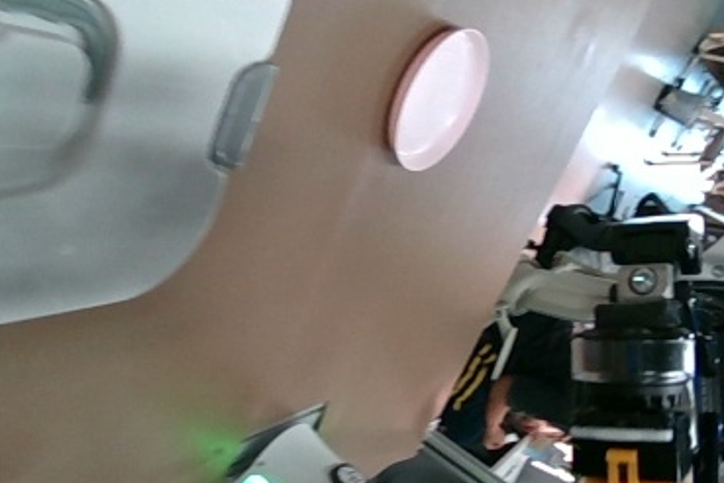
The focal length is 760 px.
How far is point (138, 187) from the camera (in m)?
0.391
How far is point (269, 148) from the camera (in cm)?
71.0
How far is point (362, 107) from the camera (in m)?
0.807
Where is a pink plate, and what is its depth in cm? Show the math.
Position in the image: (438, 95)
Opposite edges: (402, 166), (471, 29)
Apparent span = √((471 − 402)² + (166 − 29)²) = 153 px
Physical span ≈ 17.9 cm
Distance = focal length × physical span ÷ apparent span = 760 × 17.9 ÷ 153 = 88.9 cm
